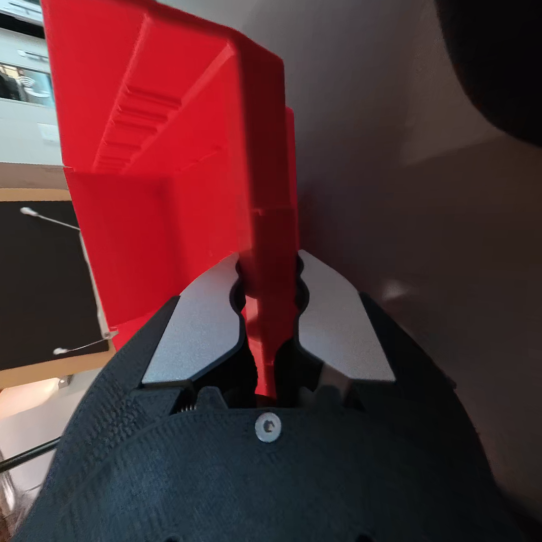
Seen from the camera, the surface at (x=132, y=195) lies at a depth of 29.0cm.
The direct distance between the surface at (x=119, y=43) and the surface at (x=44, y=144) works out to 492.4cm.
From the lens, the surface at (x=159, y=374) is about 6.4cm away.
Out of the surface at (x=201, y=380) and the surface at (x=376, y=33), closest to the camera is the surface at (x=201, y=380).
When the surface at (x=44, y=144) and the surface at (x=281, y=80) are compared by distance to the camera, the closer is the surface at (x=281, y=80).
